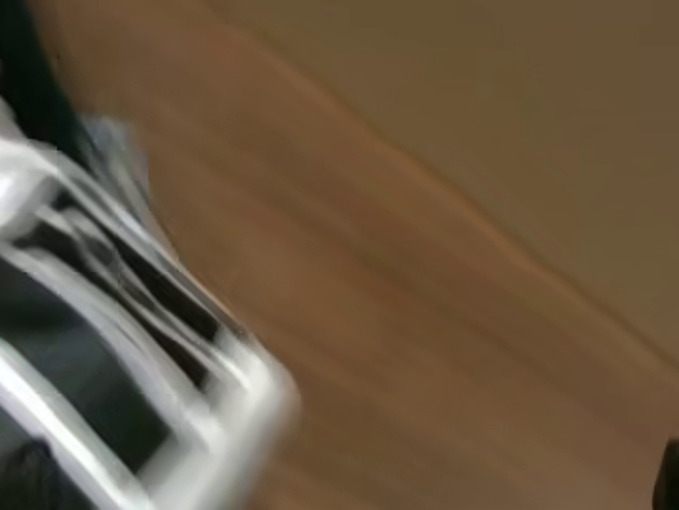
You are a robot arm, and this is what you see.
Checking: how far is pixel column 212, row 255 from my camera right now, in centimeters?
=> ~36.4 cm
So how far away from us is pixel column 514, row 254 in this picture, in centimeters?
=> ~49.7 cm
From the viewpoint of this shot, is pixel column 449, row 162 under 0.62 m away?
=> yep
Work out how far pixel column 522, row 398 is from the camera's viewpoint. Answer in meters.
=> ~0.440 m
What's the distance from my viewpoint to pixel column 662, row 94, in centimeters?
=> ~36.5 cm
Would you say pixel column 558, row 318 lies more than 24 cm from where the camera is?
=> yep
